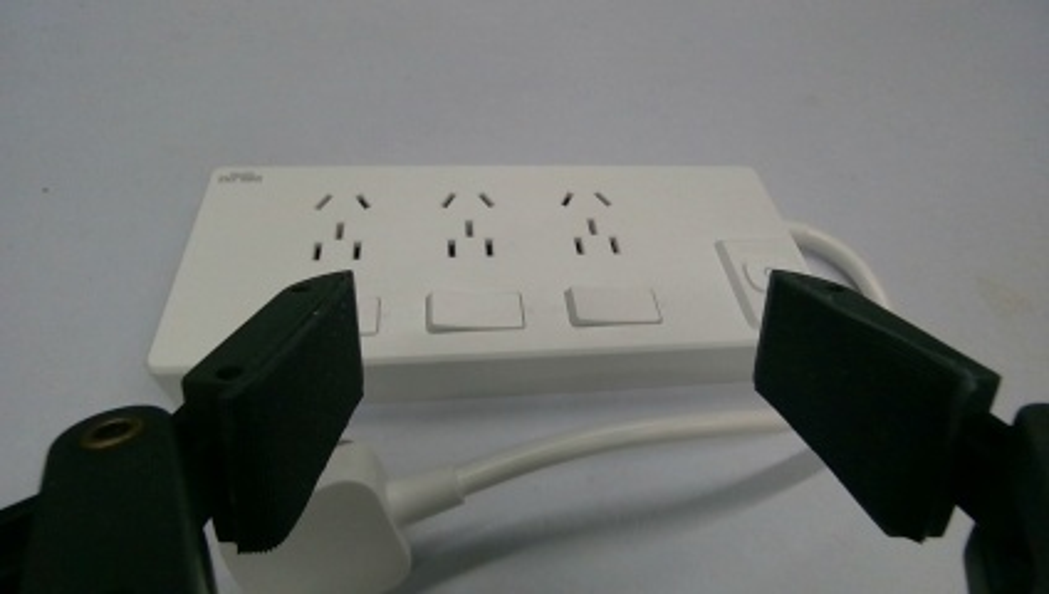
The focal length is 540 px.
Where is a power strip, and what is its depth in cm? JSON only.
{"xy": [557, 278], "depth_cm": 18.0}
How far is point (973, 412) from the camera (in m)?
0.07
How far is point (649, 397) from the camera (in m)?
0.18
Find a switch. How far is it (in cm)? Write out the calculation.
Pixel: (602, 305)
Endpoints: (567, 306), (656, 306)
Apparent size = 656 - 567 = 89 px
Physical size: about 3.0 cm
Distance from the camera = focal length * physical size / apparent size = 540 * 3.0 / 89 = 18.2 cm
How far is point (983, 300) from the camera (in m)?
0.23
